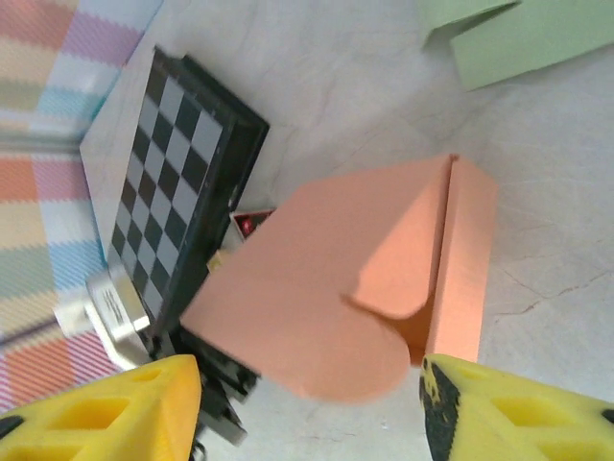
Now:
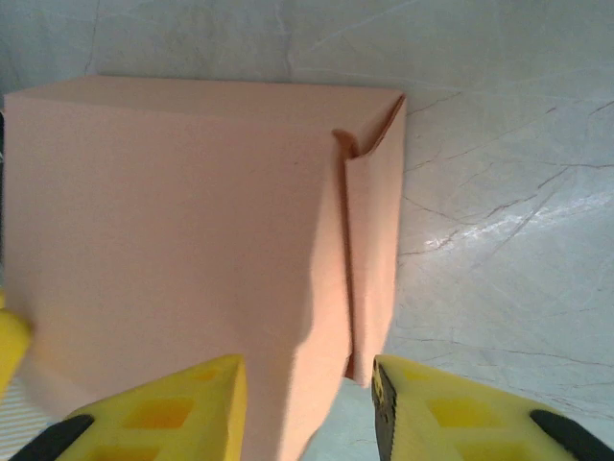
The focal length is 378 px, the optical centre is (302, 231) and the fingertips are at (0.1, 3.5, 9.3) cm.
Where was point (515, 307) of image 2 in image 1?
[569, 364]
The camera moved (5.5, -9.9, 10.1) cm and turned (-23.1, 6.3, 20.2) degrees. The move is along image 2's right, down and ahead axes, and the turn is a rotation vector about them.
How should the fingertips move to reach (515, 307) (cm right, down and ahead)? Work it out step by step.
Same point in image 1: (569, 364)
Lens distortion: small
Corrected for the turn = (569, 364) rotated by (23.1, -6.3, -20.2) degrees = (510, 121)
Disparity in y = 121 - 307 = -186 px
Pixels from centre = 121 - 231 = -110 px
Depth = (focal length * move down - pixels from centre * move ahead) / disparity = (378 * (-9.9) - (-110) * 10.1) / (-186) = (-3742.2 - (-1111)) / (-186) = -2631.2 / (-186) = 14.1 cm
Right of the camera = (x - centre x) * depth / focal length = (515 - 302) * 14.1 / 378 = 7.9 cm
Down from the camera = (y - centre y) * depth / focal length = (307 - 231) * 14.1 / 378 = 2.8 cm
Offset = (right, down, depth) - fingertips = (7.9, 2.8, 14.1) - (0.1, 3.5, 9.3) = (7.8, -0.7, 4.8) cm
Is that point where the fingertips would close? no
